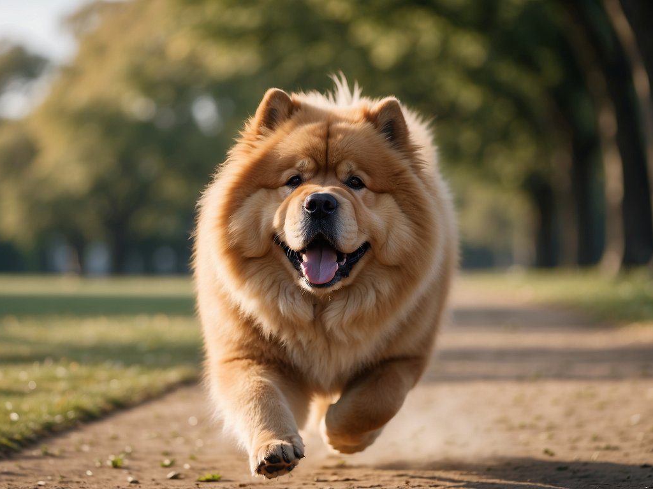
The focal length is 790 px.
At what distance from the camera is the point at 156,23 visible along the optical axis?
2210cm

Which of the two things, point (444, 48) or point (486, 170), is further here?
point (486, 170)

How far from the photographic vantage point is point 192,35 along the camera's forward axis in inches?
751

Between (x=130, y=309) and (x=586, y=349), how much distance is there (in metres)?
10.1

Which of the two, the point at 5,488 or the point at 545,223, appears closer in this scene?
the point at 5,488

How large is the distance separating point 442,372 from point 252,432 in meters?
5.08

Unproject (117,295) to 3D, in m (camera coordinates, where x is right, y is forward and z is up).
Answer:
(-5.96, 22.33, -1.47)

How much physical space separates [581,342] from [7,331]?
323 inches

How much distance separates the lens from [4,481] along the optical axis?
13.4 ft

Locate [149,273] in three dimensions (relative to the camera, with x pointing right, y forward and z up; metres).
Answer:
(-13.28, 58.76, -2.18)

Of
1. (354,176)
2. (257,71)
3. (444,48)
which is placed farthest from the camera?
(257,71)

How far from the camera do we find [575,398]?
6851 mm

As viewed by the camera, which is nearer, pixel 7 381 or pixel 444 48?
pixel 7 381

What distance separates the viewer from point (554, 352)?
32.3 feet

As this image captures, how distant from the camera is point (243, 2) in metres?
18.9

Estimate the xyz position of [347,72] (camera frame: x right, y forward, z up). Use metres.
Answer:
(0.61, 22.88, 4.98)

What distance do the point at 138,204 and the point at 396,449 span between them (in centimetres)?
3927

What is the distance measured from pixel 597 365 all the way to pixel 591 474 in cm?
453

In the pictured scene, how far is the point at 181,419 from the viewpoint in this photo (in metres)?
6.17

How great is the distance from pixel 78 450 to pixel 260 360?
151 centimetres

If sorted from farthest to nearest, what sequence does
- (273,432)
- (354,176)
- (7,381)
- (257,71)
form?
(257,71)
(7,381)
(354,176)
(273,432)

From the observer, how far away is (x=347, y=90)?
19.0 feet

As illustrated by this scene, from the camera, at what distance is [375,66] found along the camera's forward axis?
23.4m
